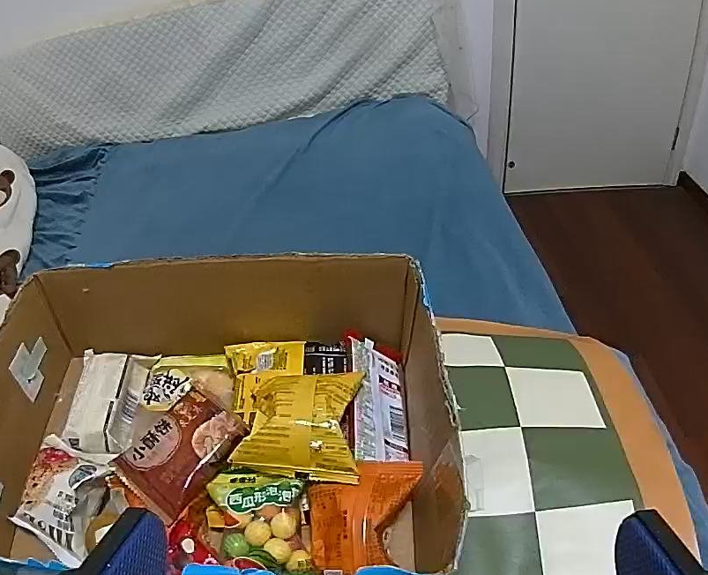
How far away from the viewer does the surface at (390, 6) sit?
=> 59.3 in
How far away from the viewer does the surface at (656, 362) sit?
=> 54.4 in
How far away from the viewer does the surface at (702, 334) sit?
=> 56.7 in
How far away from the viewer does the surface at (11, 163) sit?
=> 54.4 in
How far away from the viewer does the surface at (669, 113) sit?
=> 72.9 in
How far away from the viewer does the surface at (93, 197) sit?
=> 55.9 in
